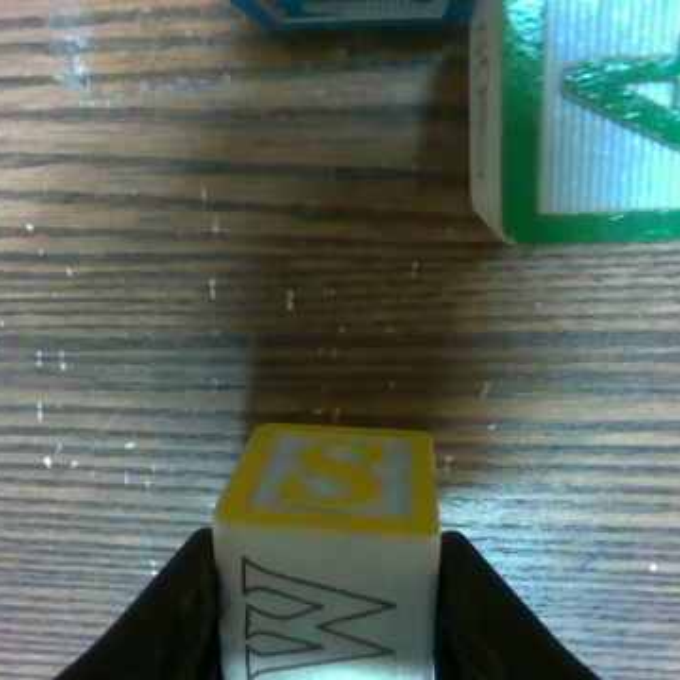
offset from gripper axis to the cube at column 327, row 512: Left 0.002 meters; up 0.016 meters
camera range to the cube at column 327, row 512: 0.082 meters
